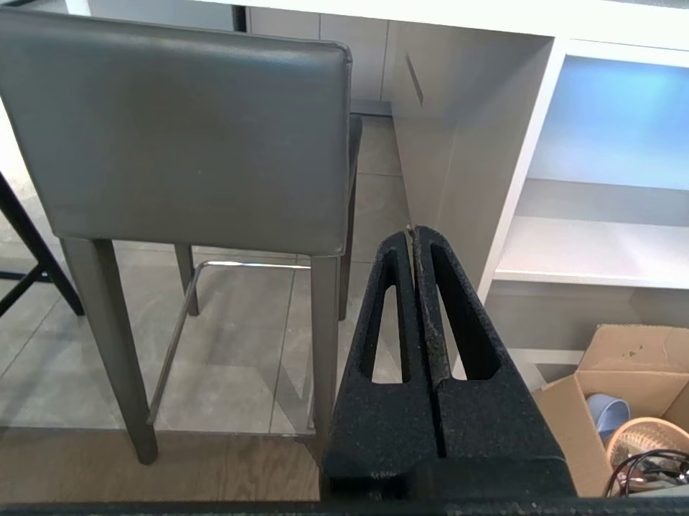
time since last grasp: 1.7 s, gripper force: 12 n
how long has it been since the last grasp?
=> it's been 1.7 seconds since the last grasp.
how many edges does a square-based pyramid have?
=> a square-based pyramid has eight edges.
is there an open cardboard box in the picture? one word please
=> yes
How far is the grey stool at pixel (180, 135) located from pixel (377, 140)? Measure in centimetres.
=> 179.3 cm
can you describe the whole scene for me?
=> a grey padded stool with a metal footrest stands on a tiled floor next to a white counter with open shelves. a cardboard box holding a few items, including some black cable, sits at the lower right. the black gripper fingers reach up from the bottom of the view.
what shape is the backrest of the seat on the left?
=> it's roughly rectangular with slightly rounded corners.
